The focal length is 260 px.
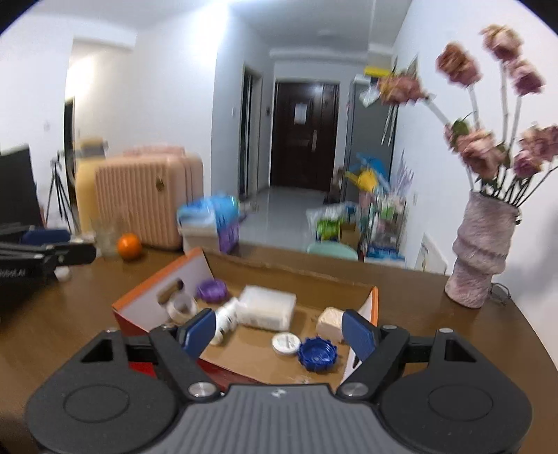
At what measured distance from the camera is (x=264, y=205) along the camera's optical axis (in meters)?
3.888

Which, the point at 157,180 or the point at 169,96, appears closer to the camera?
the point at 157,180

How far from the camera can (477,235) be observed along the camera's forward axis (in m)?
0.394

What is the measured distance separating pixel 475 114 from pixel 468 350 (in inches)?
17.07

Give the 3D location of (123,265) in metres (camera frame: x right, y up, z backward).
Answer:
(-0.368, -0.032, -0.528)

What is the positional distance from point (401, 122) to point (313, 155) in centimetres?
234.0

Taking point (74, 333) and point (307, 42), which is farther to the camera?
point (307, 42)

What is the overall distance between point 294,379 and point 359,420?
0.287 m

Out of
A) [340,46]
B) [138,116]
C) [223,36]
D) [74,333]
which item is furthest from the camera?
[340,46]

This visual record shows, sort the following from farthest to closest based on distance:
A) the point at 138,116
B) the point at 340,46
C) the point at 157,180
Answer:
the point at 340,46 > the point at 138,116 > the point at 157,180

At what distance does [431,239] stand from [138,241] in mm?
1329

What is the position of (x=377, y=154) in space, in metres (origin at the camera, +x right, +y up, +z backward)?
(1.082, 1.094, -2.610)

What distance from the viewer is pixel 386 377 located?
0.063m

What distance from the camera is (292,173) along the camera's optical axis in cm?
457.0

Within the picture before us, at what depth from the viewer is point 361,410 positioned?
47 millimetres

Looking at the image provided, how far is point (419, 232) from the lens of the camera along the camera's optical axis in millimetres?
1456

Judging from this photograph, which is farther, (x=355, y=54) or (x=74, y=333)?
(x=355, y=54)

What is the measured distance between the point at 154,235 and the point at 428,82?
180.7 cm

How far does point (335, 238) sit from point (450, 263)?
1593mm

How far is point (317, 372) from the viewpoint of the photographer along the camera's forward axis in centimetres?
31.3

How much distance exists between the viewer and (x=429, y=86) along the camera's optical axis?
1.221m

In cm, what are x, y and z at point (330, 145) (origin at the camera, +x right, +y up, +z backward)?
(86.9, 186.6, -419.9)

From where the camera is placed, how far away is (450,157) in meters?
1.024
